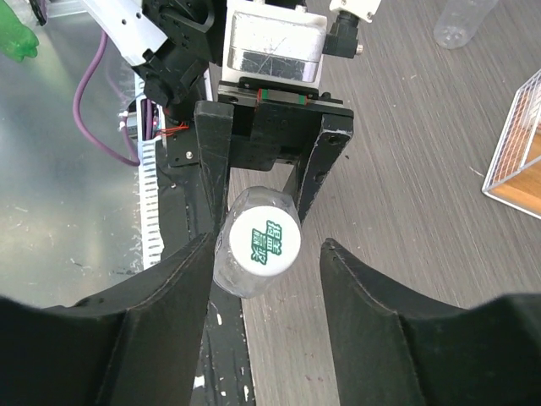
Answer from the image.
The gap between the jaw tips and the white cap is about 0.017 m.
